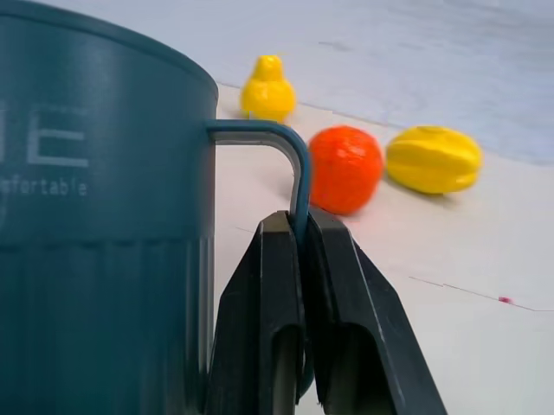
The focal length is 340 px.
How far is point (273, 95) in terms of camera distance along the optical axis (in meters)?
0.447

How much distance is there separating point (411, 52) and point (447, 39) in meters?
0.059

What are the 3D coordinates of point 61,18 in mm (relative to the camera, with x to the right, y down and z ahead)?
(-40, -35, 63)

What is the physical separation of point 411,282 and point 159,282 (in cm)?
23.0

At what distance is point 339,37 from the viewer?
59.8 centimetres

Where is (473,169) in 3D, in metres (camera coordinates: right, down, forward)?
(0.214, -0.040, 0.360)

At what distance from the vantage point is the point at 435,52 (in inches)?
22.80

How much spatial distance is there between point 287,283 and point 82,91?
0.053 metres

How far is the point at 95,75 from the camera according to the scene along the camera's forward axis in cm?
6.6

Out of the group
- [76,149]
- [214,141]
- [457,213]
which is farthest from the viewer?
[457,213]

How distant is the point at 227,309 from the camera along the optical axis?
65 mm

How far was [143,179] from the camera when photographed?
71 mm

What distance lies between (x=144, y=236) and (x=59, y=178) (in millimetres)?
19

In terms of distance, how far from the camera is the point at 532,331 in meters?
0.227

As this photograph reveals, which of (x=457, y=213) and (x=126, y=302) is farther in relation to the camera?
(x=457, y=213)

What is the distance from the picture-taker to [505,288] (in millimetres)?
264

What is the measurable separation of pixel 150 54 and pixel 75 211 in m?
0.036

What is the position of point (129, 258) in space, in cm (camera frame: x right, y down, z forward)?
(-2.8, 1.0, 6.8)

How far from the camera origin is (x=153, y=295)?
0.070 m

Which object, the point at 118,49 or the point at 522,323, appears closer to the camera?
the point at 118,49

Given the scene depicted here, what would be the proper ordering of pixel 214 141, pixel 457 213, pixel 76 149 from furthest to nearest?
pixel 457 213 > pixel 214 141 > pixel 76 149
